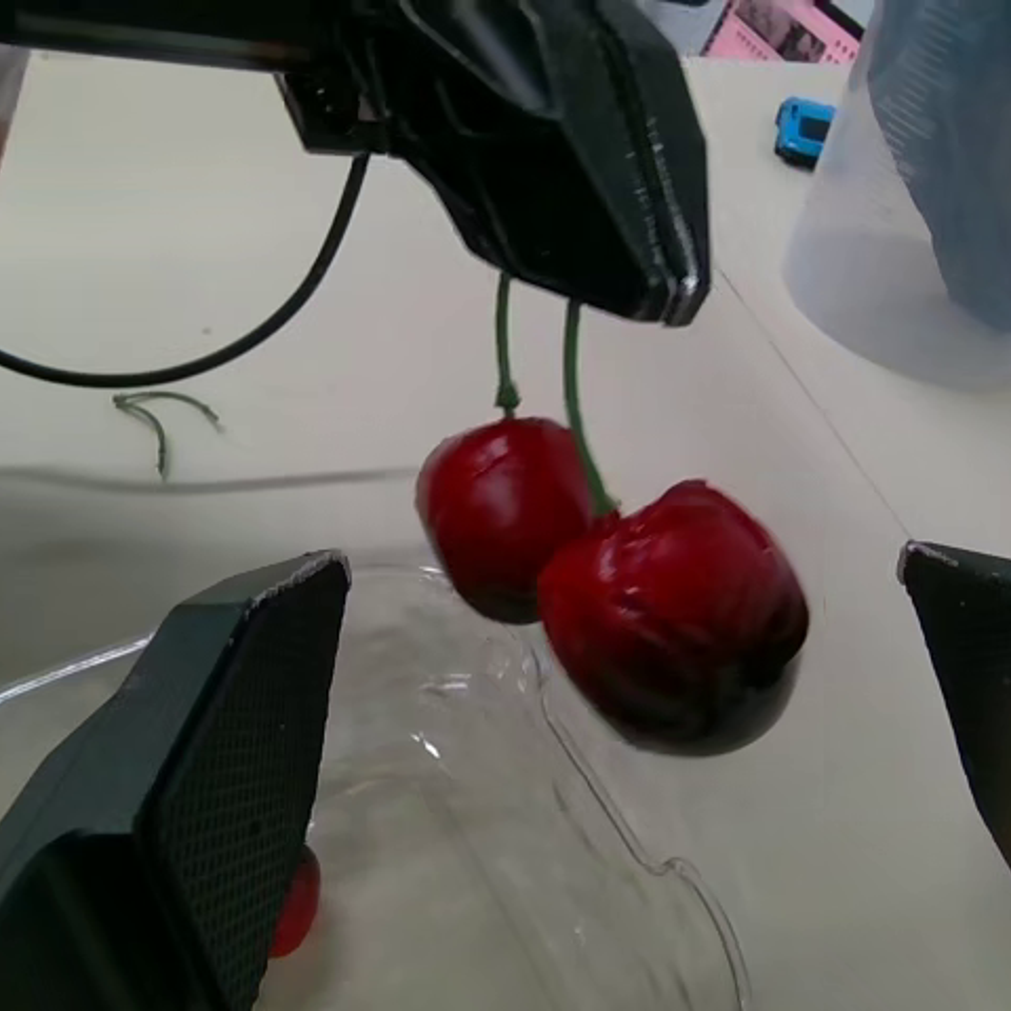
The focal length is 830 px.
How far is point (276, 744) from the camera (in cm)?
7.5
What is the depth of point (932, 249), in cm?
40.6
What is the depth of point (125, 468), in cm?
31.6
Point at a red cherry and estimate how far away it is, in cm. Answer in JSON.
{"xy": [672, 611], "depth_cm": 7.9}
